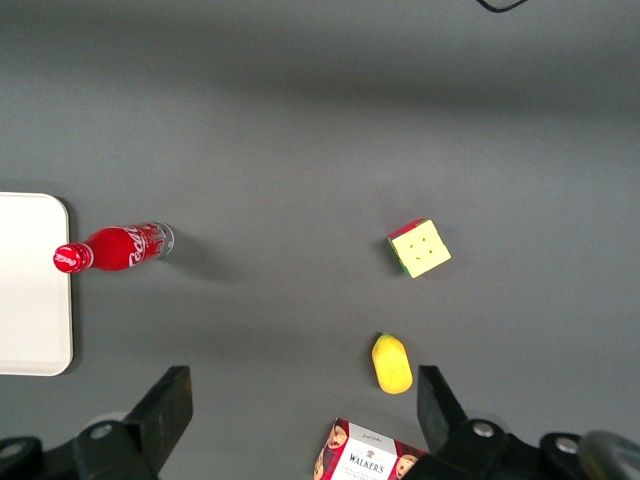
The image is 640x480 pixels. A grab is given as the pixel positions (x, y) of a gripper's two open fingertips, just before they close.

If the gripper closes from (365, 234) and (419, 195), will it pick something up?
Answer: No

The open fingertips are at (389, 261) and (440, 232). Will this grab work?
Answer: Yes

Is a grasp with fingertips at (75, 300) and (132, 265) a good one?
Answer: No

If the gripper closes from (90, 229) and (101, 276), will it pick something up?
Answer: Yes

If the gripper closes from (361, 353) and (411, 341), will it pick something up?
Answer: Yes

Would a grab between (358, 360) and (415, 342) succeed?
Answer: Yes

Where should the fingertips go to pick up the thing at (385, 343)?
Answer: [[366, 366], [412, 356]]

